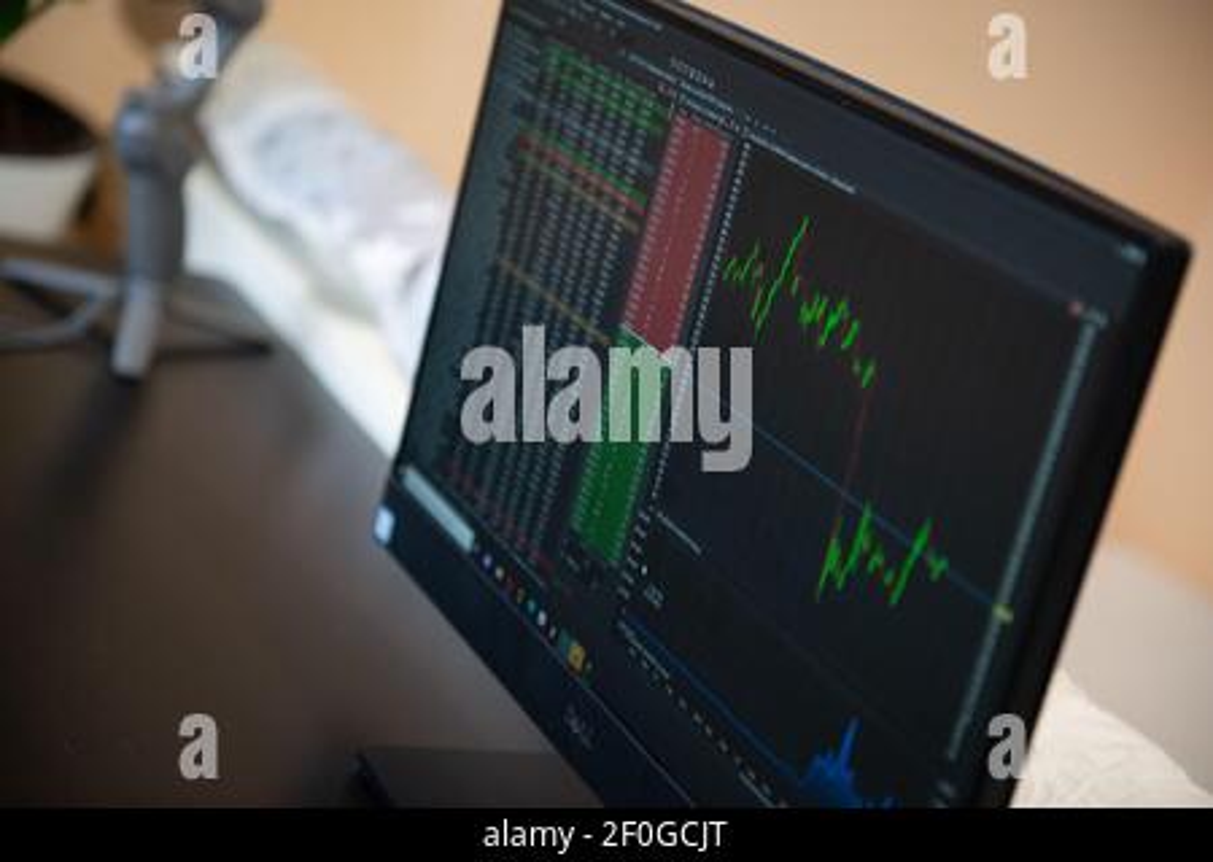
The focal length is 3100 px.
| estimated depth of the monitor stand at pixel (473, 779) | 2.0 metres |
